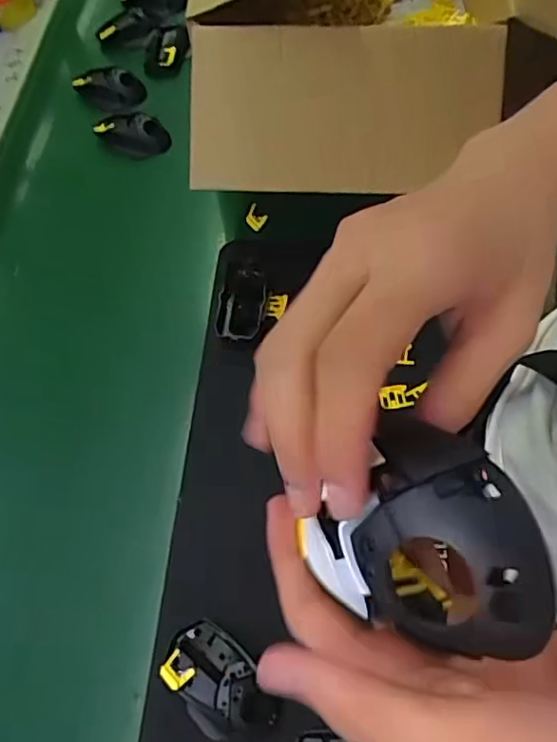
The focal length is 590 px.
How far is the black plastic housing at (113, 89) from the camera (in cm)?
92.4
